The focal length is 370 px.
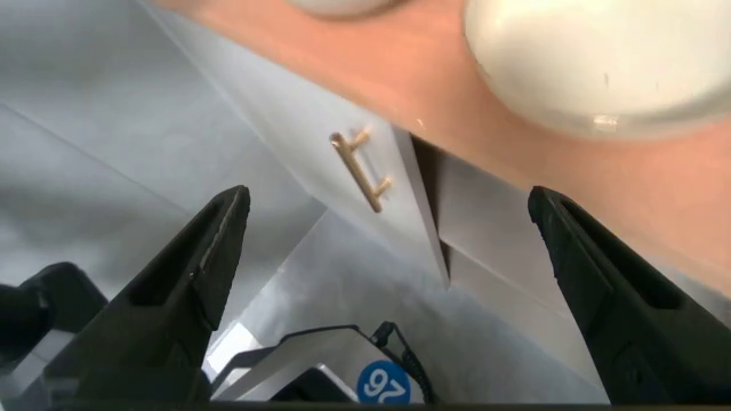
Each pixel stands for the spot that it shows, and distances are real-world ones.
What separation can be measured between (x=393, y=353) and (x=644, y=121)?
2.256 ft

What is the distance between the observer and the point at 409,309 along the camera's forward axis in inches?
36.00

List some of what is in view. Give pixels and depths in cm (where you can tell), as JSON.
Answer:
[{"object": "shallow cream dish", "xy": [604, 57], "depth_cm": 20.5}, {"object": "gold handle", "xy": [360, 171]}]

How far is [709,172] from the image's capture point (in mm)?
163

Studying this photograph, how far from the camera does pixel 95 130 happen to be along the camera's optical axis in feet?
1.733

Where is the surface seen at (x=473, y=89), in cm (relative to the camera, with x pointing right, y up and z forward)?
(6.4, 6.7, 21.5)

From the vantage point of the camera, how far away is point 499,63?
0.670ft

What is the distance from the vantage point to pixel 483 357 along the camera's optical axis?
0.821m

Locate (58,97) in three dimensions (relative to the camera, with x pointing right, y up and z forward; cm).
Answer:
(-39.7, 14.0, 47.9)

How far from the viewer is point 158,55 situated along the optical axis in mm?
533

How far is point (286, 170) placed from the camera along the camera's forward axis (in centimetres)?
85.3

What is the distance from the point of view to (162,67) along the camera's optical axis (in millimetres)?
547

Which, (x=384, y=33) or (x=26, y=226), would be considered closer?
(x=384, y=33)

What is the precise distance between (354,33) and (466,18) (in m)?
0.097

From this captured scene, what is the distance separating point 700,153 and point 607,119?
0.134 ft

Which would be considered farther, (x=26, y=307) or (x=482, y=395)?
(x=482, y=395)

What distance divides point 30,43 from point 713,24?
2.056ft

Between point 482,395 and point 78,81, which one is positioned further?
point 482,395
